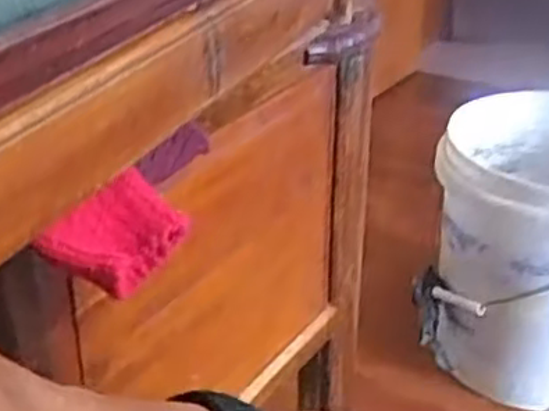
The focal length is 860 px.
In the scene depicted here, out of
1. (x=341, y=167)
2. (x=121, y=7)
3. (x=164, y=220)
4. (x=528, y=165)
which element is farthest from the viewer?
(x=528, y=165)

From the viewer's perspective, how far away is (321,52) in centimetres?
55.9

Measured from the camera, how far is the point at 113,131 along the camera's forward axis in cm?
35.9

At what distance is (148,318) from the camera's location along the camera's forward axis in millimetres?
489

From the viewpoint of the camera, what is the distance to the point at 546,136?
3.758 ft

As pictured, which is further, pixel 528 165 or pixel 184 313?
pixel 528 165

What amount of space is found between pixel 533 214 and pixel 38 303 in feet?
2.092

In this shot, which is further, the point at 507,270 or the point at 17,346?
the point at 507,270

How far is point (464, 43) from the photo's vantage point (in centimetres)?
183.7

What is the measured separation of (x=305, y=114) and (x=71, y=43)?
266 mm

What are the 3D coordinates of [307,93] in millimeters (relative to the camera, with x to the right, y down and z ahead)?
(22, -75, 573)

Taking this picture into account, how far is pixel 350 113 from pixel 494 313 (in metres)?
0.494

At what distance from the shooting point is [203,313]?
0.538m

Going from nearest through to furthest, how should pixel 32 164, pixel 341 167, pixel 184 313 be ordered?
1. pixel 32 164
2. pixel 184 313
3. pixel 341 167

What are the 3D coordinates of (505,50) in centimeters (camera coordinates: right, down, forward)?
(51.2, -34.4, 190.1)

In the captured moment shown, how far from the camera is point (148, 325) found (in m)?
0.492

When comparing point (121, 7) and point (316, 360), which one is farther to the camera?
point (316, 360)

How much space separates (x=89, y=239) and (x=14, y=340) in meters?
0.094

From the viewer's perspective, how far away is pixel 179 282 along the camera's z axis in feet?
1.647

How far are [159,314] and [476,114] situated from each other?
0.694 meters

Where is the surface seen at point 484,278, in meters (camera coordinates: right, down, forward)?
(0.250, 0.087, 1.022)

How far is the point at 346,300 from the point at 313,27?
0.868 ft

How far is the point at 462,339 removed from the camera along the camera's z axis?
1.064 metres
